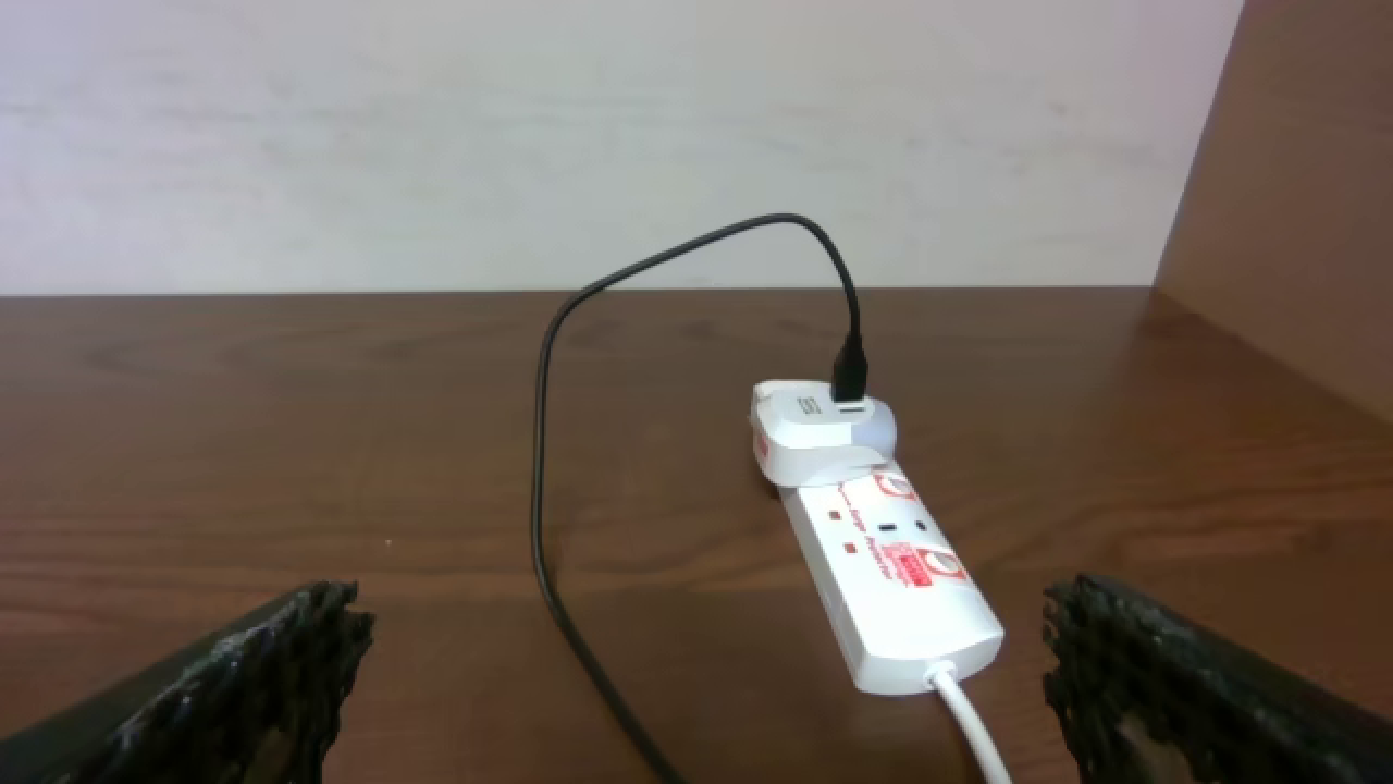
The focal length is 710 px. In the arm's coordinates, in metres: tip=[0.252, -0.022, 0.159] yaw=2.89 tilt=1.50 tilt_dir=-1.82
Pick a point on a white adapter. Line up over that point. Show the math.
White adapter: at (810, 432)
Going straight down, the gripper lands: below the picture
Gap right in the picture ≈ 0.058 m
Gap up in the picture ≈ 0.225 m
Picture right, in the arm's axes = (cos(yaw), sin(yaw)) = (cos(2.89), sin(2.89)) = (-0.969, 0.249)
Picture up, in the arm's axes = (-sin(yaw), cos(yaw)) = (-0.249, -0.969)
Move = gap right × picture right + gap up × picture up = 0.058 × (-0.969, 0.249) + 0.225 × (-0.249, -0.969) = (-0.112, -0.204) m
Goal = tip + move = (0.252, -0.022) + (-0.112, -0.204) = (0.140, -0.226) m
Length of the move = √((-0.112)² + (-0.204)²) = 0.233 m
Already lined up (within 0.02 m)? 0.233 ≥ 0.02, so no
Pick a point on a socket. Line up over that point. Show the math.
Socket: at (893, 569)
Going straight down, the gripper lands: below the picture
Gap right in the picture ≈ 0.088 m
Gap up in the picture ≈ 0.161 m
Picture right, in the arm's axes = (cos(yaw), sin(yaw)) = (cos(2.89), sin(2.89)) = (-0.969, 0.249)
Picture up, in the arm's axes = (-sin(yaw), cos(yaw)) = (-0.249, -0.969)
Move = gap right × picture right + gap up × picture up = 0.088 × (-0.969, 0.249) + 0.161 × (-0.249, -0.969) = (-0.125, -0.134) m
Goal = tip + move = (0.252, -0.022) + (-0.125, -0.134) = (0.127, -0.156) m
Length of the move = √((-0.125)² + (-0.134)²) = 0.183 m
Already lined up (within 0.02 m)? 0.183 ≥ 0.02, so no
